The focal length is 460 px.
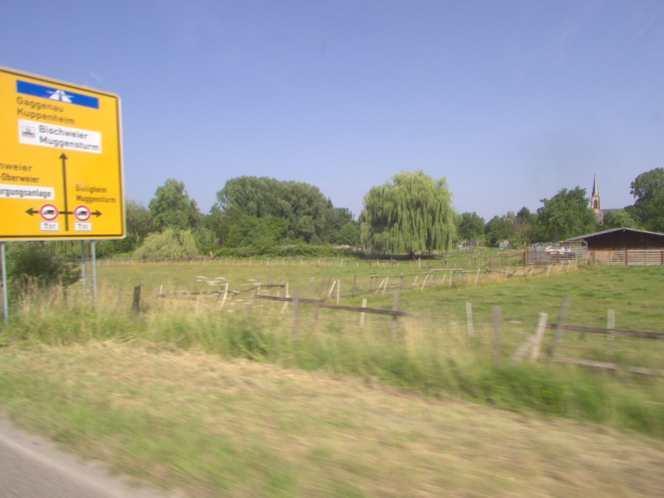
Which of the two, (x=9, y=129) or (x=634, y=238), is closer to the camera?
(x=9, y=129)

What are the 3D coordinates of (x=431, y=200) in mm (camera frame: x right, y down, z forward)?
(14508, -6764, 65254)

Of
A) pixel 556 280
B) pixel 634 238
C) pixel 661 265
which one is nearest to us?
pixel 556 280

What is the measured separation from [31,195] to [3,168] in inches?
26.6

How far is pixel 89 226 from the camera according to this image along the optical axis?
11.1m

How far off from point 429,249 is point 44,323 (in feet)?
204

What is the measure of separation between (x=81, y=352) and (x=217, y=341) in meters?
2.16

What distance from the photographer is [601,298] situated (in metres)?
23.5

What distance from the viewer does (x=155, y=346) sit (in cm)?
860

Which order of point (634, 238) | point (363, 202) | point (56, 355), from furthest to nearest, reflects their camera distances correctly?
point (363, 202)
point (634, 238)
point (56, 355)

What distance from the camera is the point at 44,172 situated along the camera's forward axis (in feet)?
34.2

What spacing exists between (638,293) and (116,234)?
92.0 ft

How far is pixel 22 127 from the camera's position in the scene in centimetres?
1013

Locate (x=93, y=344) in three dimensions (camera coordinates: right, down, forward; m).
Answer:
(-4.38, 1.69, 8.80)

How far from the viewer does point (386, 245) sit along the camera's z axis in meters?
67.4

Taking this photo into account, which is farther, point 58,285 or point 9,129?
point 58,285

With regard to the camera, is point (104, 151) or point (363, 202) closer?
point (104, 151)

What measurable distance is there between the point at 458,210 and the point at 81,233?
60.8 meters

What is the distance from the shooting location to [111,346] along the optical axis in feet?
27.4

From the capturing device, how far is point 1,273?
12532mm

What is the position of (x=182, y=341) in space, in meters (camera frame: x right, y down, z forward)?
(-2.77, 1.65, 8.78)

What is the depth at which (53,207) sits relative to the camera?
10547mm

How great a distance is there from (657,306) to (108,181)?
2342 cm
